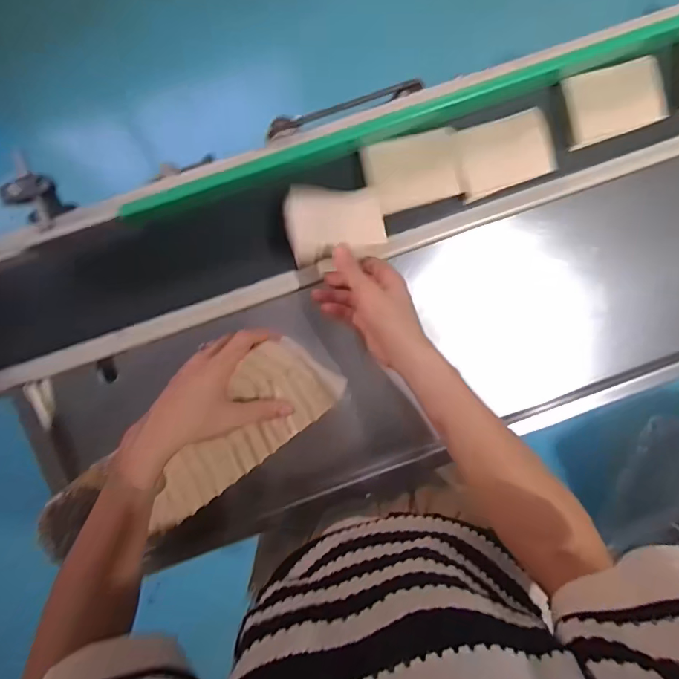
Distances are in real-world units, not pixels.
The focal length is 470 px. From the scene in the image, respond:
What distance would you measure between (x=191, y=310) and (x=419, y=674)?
43.8 cm

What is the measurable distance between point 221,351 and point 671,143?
58.3 cm

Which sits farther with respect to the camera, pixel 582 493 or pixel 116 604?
pixel 582 493

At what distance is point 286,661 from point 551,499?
235 millimetres

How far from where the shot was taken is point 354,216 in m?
0.508

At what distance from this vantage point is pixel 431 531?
42.0cm

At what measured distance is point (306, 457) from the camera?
699mm

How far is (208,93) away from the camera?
107.2 centimetres

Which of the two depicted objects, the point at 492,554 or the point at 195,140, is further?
the point at 195,140

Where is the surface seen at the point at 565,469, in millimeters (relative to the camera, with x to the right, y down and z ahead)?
(639, 368, 1317)

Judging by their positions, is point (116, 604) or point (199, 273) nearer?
point (116, 604)

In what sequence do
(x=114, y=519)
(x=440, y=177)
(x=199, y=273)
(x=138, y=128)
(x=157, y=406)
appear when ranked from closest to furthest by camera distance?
(x=114, y=519), (x=157, y=406), (x=440, y=177), (x=199, y=273), (x=138, y=128)

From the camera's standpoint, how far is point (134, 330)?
1.786 ft

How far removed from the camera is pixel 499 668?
0.243 metres

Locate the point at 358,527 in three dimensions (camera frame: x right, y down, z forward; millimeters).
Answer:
(18, 180, 448)

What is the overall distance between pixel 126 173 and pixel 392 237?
0.770m

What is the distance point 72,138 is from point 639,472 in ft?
5.504

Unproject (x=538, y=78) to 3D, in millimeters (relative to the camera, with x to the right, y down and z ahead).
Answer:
(223, -293, 523)

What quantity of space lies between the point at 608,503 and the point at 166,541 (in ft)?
4.327

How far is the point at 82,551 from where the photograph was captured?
1.243 feet

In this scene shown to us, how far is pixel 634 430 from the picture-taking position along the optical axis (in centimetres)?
137.9

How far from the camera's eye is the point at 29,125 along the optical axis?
76.6cm

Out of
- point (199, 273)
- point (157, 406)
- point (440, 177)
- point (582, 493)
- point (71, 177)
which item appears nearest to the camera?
point (157, 406)
